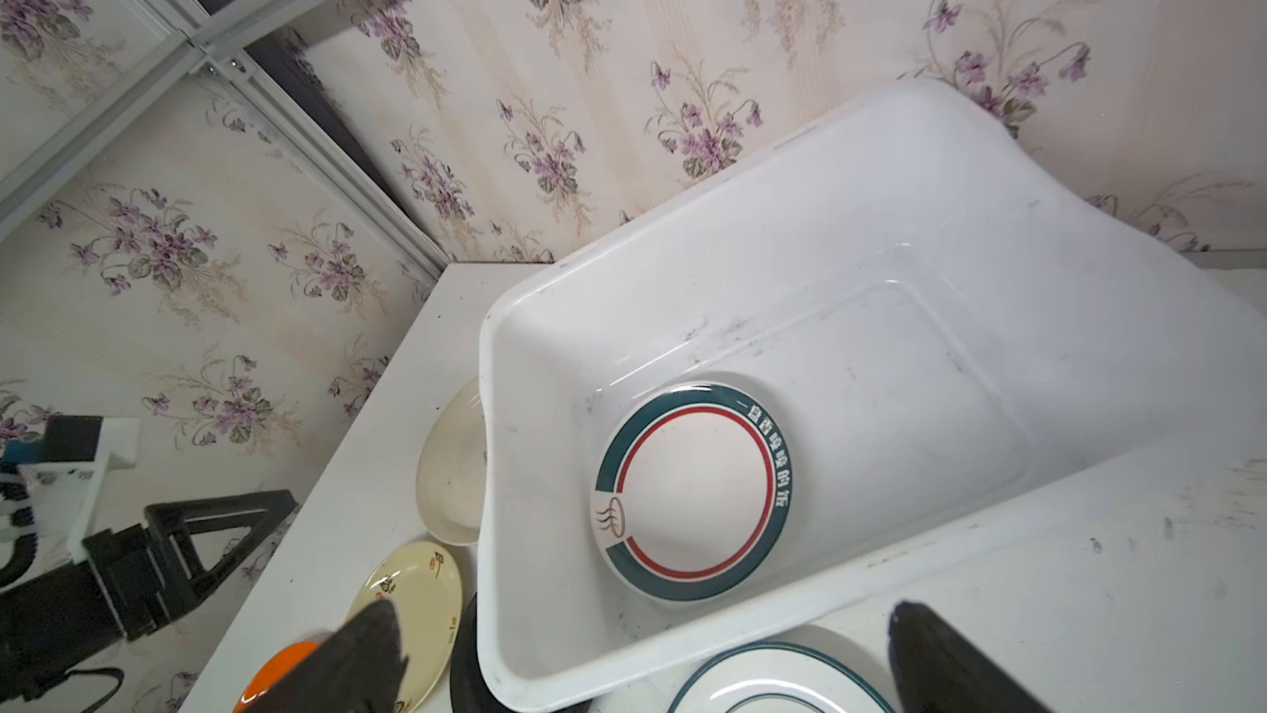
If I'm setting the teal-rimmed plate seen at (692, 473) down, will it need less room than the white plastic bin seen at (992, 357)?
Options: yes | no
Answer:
yes
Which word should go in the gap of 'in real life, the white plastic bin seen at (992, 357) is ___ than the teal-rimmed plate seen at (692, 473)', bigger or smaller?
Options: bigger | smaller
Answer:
bigger
